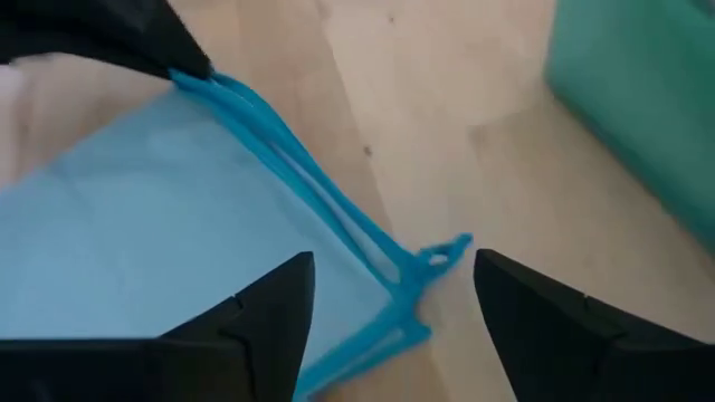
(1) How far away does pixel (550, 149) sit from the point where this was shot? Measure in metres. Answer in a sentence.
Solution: Measured from the camera, pixel (550, 149) is 0.157 metres away.
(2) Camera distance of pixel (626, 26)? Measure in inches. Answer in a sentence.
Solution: Pixel (626, 26) has a depth from the camera of 4.7 inches.
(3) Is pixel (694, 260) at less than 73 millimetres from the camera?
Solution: no
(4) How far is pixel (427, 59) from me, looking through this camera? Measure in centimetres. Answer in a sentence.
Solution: Pixel (427, 59) is at a depth of 18.6 centimetres.
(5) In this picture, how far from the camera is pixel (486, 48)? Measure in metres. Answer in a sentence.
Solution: The distance from the camera to pixel (486, 48) is 0.183 metres.
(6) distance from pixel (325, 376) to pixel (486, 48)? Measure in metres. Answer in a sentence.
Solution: A straight line from pixel (325, 376) to pixel (486, 48) would be 0.170 metres long.
